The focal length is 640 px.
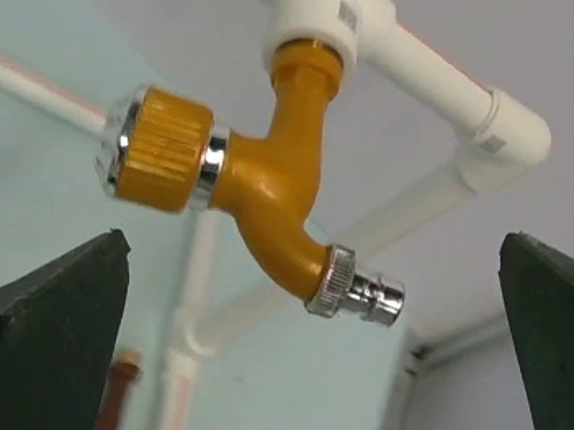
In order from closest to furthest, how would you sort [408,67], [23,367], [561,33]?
[23,367], [408,67], [561,33]

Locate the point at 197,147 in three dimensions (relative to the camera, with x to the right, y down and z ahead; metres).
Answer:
(-0.028, -0.021, 0.200)

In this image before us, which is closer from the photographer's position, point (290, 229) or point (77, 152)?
point (290, 229)

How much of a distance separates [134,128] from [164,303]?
43.1cm

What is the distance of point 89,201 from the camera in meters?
0.61

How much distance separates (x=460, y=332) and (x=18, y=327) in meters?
0.78

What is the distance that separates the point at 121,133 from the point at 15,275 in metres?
0.39

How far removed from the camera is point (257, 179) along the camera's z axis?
0.21m

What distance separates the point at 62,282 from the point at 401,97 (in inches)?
22.60

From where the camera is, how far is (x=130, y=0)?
27.36 inches

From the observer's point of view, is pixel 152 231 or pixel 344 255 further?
pixel 152 231

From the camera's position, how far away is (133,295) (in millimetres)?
591

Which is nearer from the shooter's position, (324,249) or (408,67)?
(324,249)

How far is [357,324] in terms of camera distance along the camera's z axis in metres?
0.75

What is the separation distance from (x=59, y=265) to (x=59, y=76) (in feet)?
1.91

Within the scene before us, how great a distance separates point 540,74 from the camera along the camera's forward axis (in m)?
0.58

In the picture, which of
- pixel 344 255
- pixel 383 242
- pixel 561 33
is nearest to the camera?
pixel 344 255

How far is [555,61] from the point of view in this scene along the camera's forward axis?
57.1 centimetres

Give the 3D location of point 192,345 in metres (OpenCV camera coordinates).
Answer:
(-0.081, 0.112, 0.565)

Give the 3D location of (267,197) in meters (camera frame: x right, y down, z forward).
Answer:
(-0.006, -0.006, 0.206)

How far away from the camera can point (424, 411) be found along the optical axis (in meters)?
0.80

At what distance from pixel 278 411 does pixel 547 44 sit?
427mm

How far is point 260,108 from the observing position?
71.8 cm
